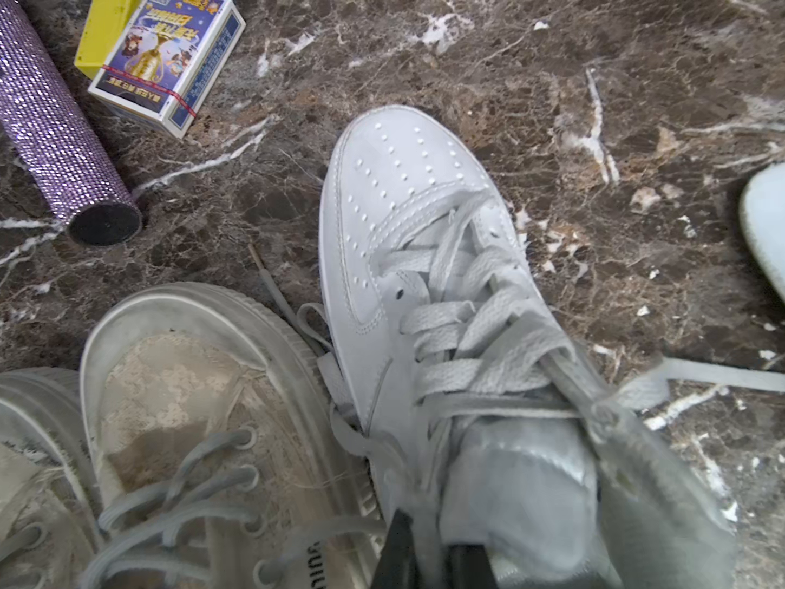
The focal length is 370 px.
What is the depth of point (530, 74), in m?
0.221
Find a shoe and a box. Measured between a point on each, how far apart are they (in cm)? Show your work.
Shoe: pixel (6, 537), depth ≈ 14.1 cm
Box: pixel (154, 79), depth ≈ 22.5 cm
Difference across the image ≈ 21.7 cm
Depth difference = 22.5 - 14.1 = 8.4 cm
Straight-line distance = √(difference across the image² + depth difference²) = √(21.7² + 8.4²) = 23.3 cm
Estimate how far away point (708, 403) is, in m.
0.178
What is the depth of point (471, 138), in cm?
21.7
